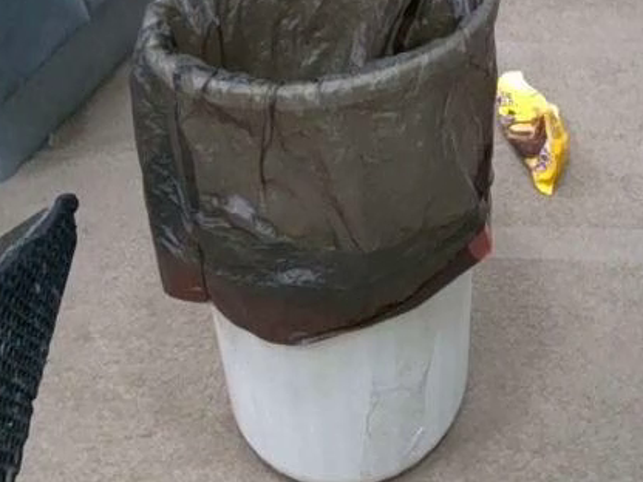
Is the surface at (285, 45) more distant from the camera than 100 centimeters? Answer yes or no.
no
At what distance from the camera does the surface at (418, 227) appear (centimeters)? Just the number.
46.4
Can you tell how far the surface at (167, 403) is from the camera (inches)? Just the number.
25.4
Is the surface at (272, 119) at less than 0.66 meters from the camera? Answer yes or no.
yes
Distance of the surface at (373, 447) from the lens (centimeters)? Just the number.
54.1
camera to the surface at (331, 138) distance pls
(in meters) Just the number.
0.431
